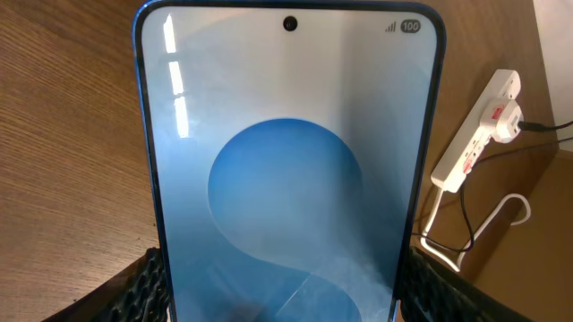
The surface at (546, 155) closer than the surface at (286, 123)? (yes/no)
No.

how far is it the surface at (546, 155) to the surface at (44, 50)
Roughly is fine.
~95 centimeters.

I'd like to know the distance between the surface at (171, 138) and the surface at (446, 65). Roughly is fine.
~41 centimeters.

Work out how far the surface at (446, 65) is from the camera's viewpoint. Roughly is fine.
~39 centimeters.

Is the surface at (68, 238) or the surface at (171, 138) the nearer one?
The surface at (171, 138).

